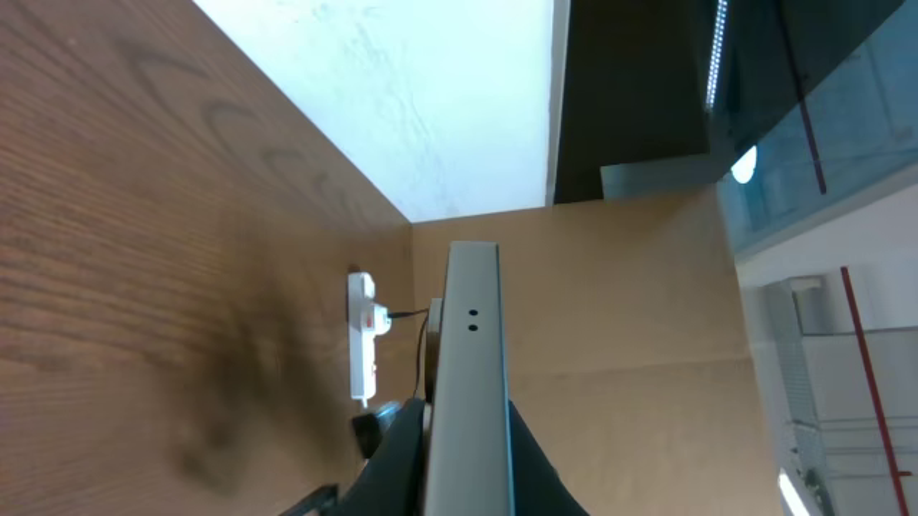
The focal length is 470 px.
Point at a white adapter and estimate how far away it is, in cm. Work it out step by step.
Pixel: (367, 314)
Endpoints: (368, 274), (372, 395)
Span in the image = √((372 - 368)² + (395 - 274)²) = 121 px
True span ≈ 20.6 cm
Depth = focal length × true span / span in the image = 470 × 20.6 / 121 = 80.0 cm
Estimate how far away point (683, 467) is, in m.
1.006
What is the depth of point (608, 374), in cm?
107.1
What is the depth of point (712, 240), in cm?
108.4
